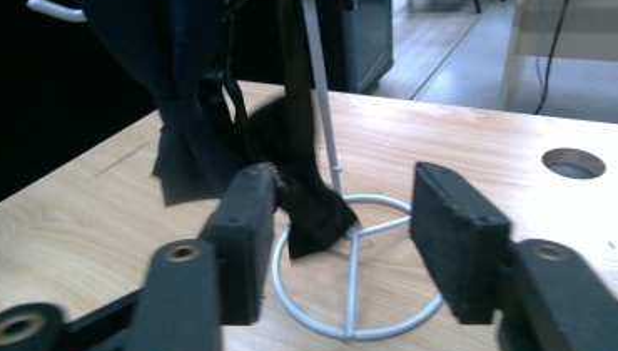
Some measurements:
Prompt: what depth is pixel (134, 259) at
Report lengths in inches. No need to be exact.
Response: 12 in

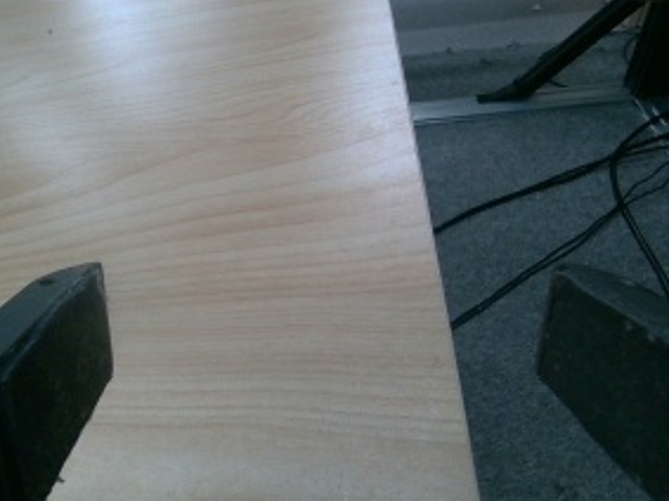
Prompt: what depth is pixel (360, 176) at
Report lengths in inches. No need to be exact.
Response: 8 in

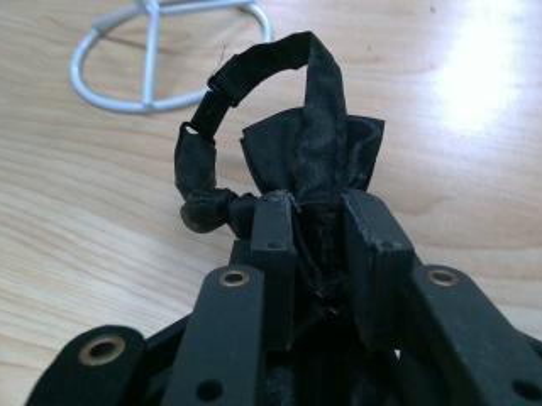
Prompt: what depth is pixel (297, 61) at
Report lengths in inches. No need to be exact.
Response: 5 in

